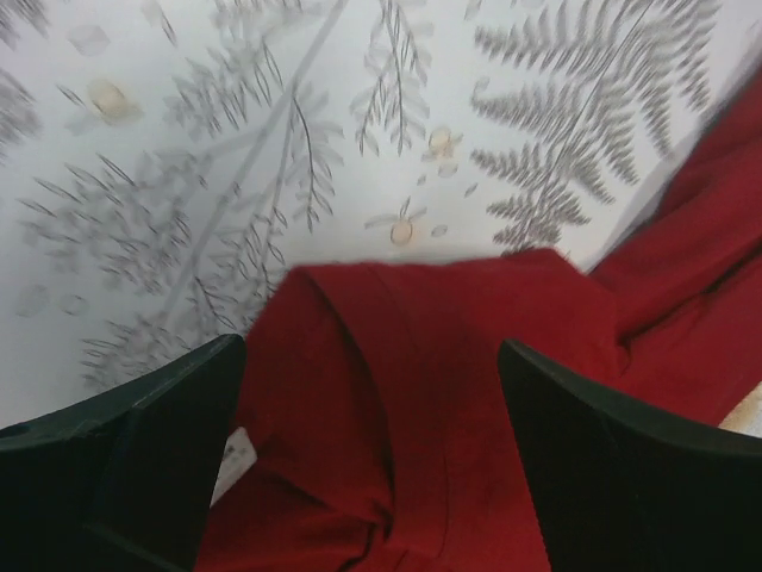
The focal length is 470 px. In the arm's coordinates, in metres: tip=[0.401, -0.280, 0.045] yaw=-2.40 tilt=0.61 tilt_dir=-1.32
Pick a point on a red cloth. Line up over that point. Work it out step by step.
Red cloth: pixel (387, 470)
Going straight down, the gripper lands at: (367, 346)
Offset right in the image ≈ 0.002 m
Offset up in the image ≈ -0.039 m
Image right, in the arm's axes = (cos(yaw), sin(yaw)) = (cos(-2.40), sin(-2.40)) = (-0.737, -0.675)
Image up, in the arm's axes = (-sin(yaw), cos(yaw)) = (0.675, -0.737)
Move = offset right × image right + offset up × image up = 0.002 × (-0.737, -0.675) + (-0.039) × (0.675, -0.737) = (-0.028, 0.027) m
Goal = tip + move = (0.401, -0.280) + (-0.028, 0.027) = (0.373, -0.253) m
Length of the move = √((-0.028)² + 0.027²) = 0.039 m
Lined up before the move (within 0.02 m)? 0.039 ≥ 0.02, so no
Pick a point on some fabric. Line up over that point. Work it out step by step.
Fabric: pixel (197, 148)
Going straight down, the gripper lands at: (367, 346)
Offset right in the image ≈ -0.044 m
Offset up in the image ≈ 0.061 m
Image right, in the arm's axes = (cos(yaw), sin(yaw)) = (cos(-2.40), sin(-2.40)) = (-0.737, -0.675)
Image up, in the arm's axes = (-sin(yaw), cos(yaw)) = (0.675, -0.737)
Move = offset right × image right + offset up × image up = -0.044 × (-0.737, -0.675) + 0.061 × (0.675, -0.737) = (0.074, -0.015) m
Goal = tip + move = (0.401, -0.280) + (0.074, -0.015) = (0.475, -0.295) m
Length of the move = √(0.074² + (-0.015)²) = 0.076 m
Lined up before the move (within 0.02 m)? 0.076 ≥ 0.02, so no
